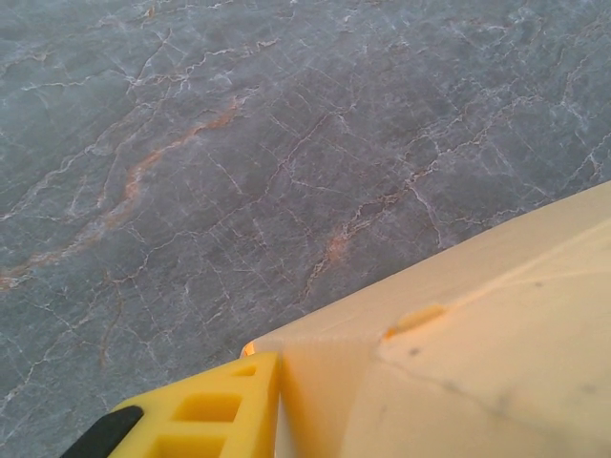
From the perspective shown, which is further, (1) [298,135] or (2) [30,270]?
(1) [298,135]

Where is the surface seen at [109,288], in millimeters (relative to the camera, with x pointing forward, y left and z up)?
(180, 92, -28)

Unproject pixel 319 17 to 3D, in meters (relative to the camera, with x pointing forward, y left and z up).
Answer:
(0.257, -0.013, 0.146)

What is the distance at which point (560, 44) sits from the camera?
0.29m

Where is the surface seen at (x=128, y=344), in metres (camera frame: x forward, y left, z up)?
(0.173, 0.080, -0.054)

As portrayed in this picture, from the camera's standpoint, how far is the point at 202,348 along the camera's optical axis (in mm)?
178

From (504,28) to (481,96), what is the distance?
7.4 centimetres

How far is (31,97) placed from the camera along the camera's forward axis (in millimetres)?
204

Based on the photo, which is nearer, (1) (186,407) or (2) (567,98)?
(1) (186,407)

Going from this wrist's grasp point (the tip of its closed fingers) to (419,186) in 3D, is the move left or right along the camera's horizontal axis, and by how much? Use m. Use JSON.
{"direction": "right", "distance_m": 0.071}

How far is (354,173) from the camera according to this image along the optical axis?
8.75 inches

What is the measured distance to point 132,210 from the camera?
194 mm

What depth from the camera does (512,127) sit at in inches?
10.00

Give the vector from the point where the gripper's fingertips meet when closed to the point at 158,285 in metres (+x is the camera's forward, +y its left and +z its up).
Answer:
(0.090, 0.071, 0.007)

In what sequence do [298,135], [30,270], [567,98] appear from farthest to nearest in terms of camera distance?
[567,98] → [298,135] → [30,270]

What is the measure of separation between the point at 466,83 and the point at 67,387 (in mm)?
294

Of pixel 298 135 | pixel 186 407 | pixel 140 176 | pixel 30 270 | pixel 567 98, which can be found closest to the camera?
pixel 186 407

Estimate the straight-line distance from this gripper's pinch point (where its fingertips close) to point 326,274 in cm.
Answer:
10.8

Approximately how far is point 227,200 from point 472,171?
153 millimetres

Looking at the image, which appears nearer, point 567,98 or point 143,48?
point 143,48

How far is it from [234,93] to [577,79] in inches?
10.05

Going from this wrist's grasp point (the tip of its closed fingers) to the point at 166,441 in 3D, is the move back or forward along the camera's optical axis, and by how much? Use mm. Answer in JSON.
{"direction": "back", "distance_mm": 35}

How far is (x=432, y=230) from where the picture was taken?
0.22 meters

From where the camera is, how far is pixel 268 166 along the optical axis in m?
0.21

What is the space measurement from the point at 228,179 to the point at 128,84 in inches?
3.28

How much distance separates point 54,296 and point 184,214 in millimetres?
71

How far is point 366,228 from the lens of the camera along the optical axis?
0.21 m
